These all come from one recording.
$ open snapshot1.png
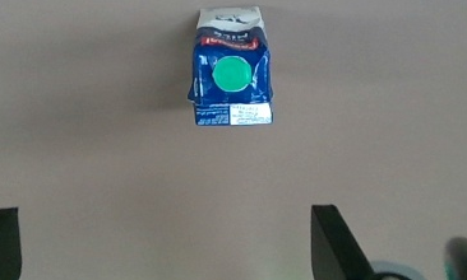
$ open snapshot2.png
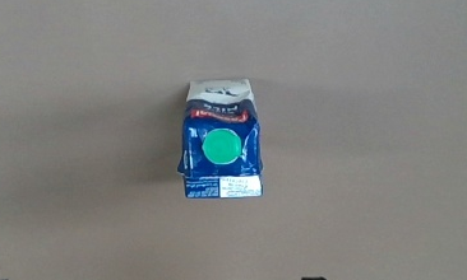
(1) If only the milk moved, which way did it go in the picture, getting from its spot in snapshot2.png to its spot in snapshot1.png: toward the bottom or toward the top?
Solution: Toward the top
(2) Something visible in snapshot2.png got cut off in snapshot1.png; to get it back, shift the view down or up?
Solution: Up
